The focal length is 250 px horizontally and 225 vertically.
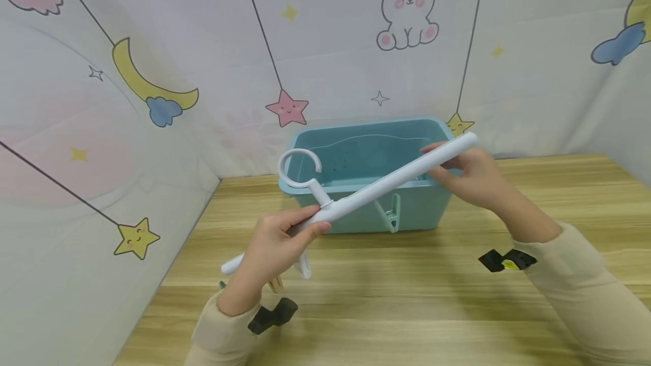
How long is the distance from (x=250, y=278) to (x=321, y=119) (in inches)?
17.55

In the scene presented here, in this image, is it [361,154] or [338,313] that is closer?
[338,313]

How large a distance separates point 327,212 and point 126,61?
551mm

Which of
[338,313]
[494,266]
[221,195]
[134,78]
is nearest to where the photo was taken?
[494,266]

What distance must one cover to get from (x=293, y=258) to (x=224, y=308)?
9.6 cm

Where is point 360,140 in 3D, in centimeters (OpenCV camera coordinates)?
(7.2, -10.8, 57.8)

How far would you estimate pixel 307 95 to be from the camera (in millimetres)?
573

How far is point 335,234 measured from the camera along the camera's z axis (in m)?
0.538

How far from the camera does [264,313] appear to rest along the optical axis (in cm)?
30.9

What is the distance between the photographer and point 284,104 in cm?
59.4

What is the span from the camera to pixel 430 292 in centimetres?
41.9

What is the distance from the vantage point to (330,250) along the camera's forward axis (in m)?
0.510

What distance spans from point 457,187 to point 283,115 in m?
0.450

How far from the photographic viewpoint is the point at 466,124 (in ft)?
1.987

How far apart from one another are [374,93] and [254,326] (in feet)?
1.692

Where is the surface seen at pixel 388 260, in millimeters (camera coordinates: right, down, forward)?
(113, 166, 477)

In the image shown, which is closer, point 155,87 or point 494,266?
point 494,266

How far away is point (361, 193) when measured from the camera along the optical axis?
11.74 inches

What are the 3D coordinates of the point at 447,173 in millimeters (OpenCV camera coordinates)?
(149, -13, 317)

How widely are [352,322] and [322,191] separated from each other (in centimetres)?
25.8

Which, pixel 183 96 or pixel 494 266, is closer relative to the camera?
pixel 494 266

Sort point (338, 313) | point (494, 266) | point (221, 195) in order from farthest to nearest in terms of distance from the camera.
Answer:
point (221, 195)
point (338, 313)
point (494, 266)

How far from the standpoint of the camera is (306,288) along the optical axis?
0.452 m
